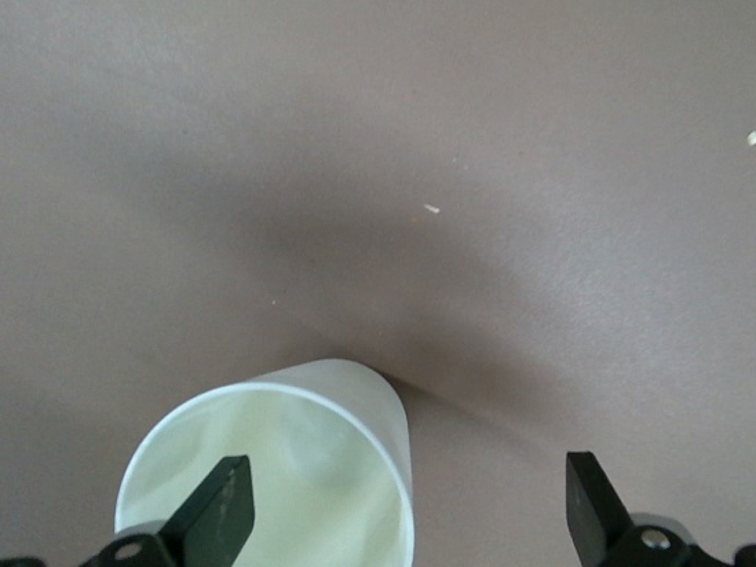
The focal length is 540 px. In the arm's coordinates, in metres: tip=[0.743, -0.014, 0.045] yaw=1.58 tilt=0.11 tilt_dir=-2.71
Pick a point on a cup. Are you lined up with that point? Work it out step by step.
Cup: at (320, 425)
Going straight down, the gripper lands at: (408, 463)
Gap right in the picture: about -0.040 m
Gap up in the picture: about -0.003 m
Picture right, in the arm's axes = (cos(yaw), sin(yaw)) = (cos(1.58), sin(1.58)) = (-0.009, 1.000)
Picture up, in the arm's axes = (-sin(yaw), cos(yaw)) = (-1.000, -0.009)
Move = gap right * picture right + gap up * picture up = -0.040 * (-0.009, 1.000) + (-0.003) * (-1.000, -0.009) = (0.003, -0.040) m
Goal = tip + move = (0.743, -0.014) + (0.003, -0.040) = (0.746, -0.054) m
Distance to move = sqrt(0.003^2 + (-0.040)^2) = 0.040 m
Lined up (within 0.02 m)? 0.040 >= 0.02, so no
